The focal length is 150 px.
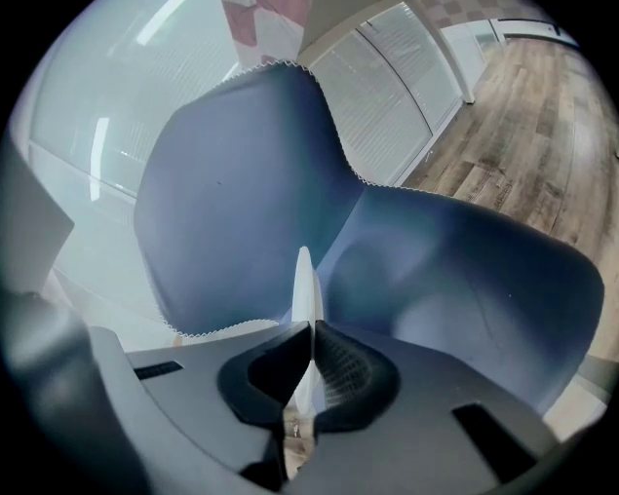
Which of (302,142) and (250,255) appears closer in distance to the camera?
(302,142)

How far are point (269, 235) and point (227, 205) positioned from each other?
8.2 centimetres

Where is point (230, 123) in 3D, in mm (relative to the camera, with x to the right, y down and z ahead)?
(-114, -178, 164)

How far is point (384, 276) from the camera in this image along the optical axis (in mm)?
192

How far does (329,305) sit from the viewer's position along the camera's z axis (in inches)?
9.39

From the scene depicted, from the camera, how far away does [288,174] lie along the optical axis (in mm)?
212

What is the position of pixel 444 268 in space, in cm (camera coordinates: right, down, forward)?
(15.8, 2.4, 13.8)

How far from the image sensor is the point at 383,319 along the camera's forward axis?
16.7cm

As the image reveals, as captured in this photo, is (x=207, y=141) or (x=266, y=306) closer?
(x=207, y=141)

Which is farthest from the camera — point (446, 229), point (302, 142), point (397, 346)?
point (302, 142)

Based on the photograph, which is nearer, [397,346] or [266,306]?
[397,346]

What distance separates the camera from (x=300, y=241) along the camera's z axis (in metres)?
0.27

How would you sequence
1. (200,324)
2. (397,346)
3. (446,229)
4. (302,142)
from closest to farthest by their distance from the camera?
(397,346), (446,229), (302,142), (200,324)

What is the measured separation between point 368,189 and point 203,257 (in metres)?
0.33

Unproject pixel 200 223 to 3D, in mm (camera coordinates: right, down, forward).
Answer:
(-173, -38, 206)

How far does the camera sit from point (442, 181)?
0.54 m

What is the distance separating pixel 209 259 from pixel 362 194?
0.30 metres

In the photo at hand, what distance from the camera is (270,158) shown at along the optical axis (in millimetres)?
195

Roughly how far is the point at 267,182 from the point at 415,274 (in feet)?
0.79

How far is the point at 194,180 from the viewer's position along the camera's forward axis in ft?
0.58

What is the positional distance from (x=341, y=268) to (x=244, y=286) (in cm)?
18.2

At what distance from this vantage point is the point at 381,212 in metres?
0.24

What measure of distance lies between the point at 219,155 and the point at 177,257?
18.2cm
